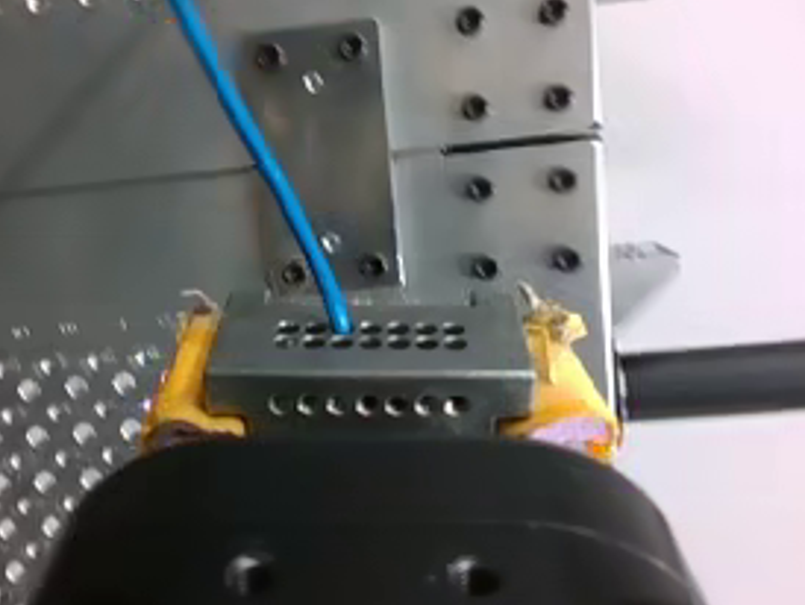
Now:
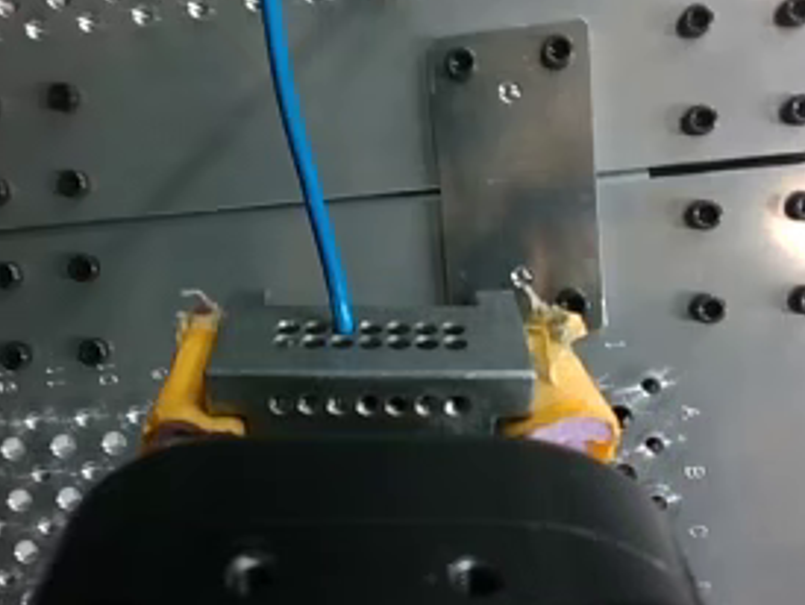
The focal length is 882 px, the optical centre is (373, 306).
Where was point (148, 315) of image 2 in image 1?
[5, 281]
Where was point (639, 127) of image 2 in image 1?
[425, 113]
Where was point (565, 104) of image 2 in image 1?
[361, 93]
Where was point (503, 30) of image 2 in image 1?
[306, 28]
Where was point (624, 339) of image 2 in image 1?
[419, 293]
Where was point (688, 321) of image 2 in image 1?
[471, 278]
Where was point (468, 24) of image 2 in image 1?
[276, 22]
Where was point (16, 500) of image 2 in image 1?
out of view
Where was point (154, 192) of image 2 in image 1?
[4, 171]
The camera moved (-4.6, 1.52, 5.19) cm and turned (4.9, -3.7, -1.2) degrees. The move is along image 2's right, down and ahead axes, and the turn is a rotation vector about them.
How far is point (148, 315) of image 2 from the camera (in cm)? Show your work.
In image 1: (5, 281)
Lens distortion: small
With the camera's turn undone = (5, 281) rotated by (-4.9, 3.7, 1.2) degrees = (70, 349)
Disparity in x = 70 - 148 = -78 px
Pixels from centre = 70 - 373 = -303 px
Depth = (focal length * move right - pixels from centre * move ahead) / disparity = (882 * (-4.6) - (-303) * 5.19) / (-78) = (-4057.2 - (-1572.57)) / (-78) = -2484.63 / (-78) = 31.9 cm
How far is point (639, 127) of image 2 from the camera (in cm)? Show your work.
In image 1: (425, 113)
Lens distortion: small
With the camera's turn undone = (425, 113) rotated by (-4.9, 3.7, 1.2) degrees = (485, 192)
Disparity in x = 485 - 639 = -154 px
Pixels from centre = 485 - 373 = 112 px
Depth = (focal length * move right - pixels from centre * move ahead) / disparity = (882 * (-4.6) - 112 * 5.19) / (-154) = (-4057.2 - 581.28) / (-154) = -4638.48 / (-154) = 30.1 cm
